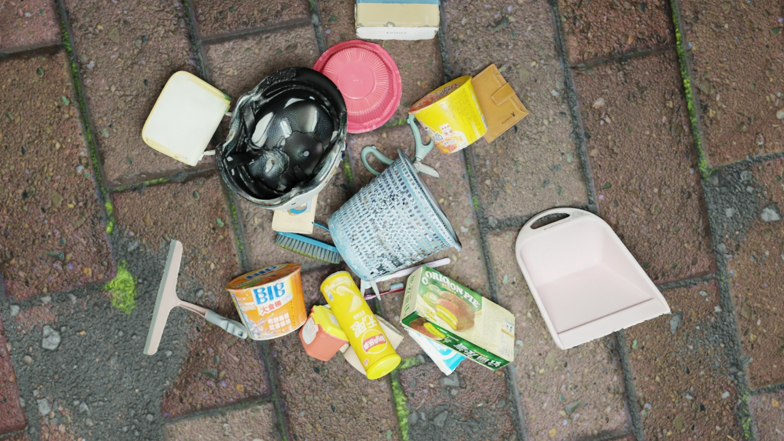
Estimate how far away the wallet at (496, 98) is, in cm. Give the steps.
Endpoints: (472, 78), (510, 128)
Real size ≈ 13.1 cm
Apparent size = √((510 − 472)² + (128 − 78)²) = 63 px
Focal length ≈ 560 px
Distance = focal length × real size ÷ apparent size = 560 × 13.1 ÷ 63 = 116.4 cm
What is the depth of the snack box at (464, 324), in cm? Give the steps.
Endpoints: (404, 290), (514, 345)
Real size ≈ 24.3 cm
Apparent size = √((514 − 404)² + (345 − 290)²) = 123 px
Distance = focal length × real size ÷ apparent size = 560 × 24.3 ÷ 123 = 110.6 cm
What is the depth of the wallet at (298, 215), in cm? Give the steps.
Endpoints: (273, 214), (315, 214)
Real size ≈ 8.5 cm
Apparent size = 315 − 273 = 42 px
Distance = focal length × real size ÷ apparent size = 560 × 8.5 ÷ 42 = 113.3 cm
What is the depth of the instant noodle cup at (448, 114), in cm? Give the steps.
Endpoints: (408, 114), (471, 77)
Real size ≈ 14.4 cm
Apparent size = √((471 − 408)² + (114 − 77)²) = 73 px
Distance = focal length × real size ÷ apparent size = 560 × 14.4 ÷ 73 = 110.5 cm
